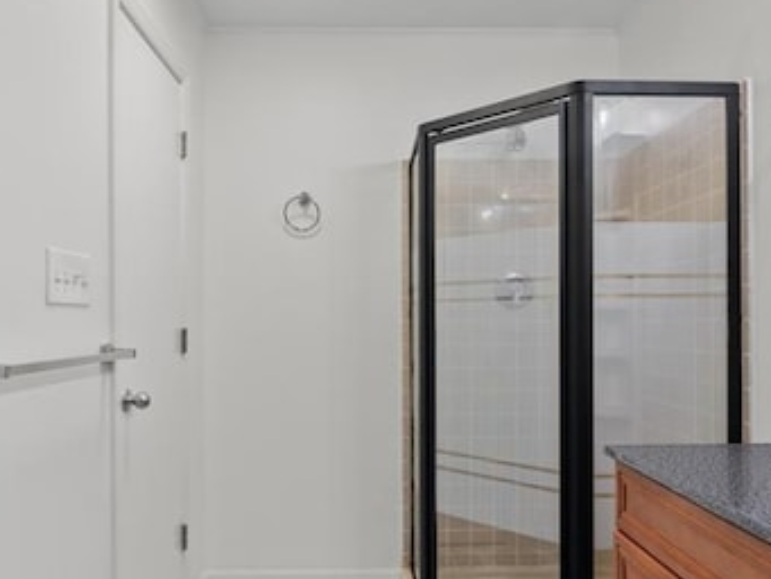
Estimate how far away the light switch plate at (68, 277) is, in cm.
148.0
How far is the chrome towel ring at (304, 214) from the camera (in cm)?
280.7
